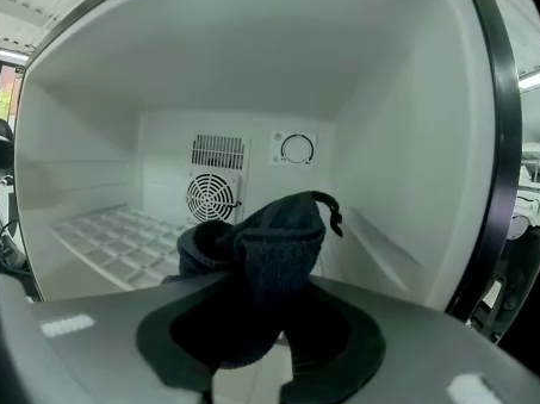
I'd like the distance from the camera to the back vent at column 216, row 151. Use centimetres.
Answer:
about 27.2 cm
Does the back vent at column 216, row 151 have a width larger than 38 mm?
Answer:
yes
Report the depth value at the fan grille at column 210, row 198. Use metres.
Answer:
about 0.267 m
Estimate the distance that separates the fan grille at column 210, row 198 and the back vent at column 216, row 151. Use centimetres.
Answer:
about 7.2 cm
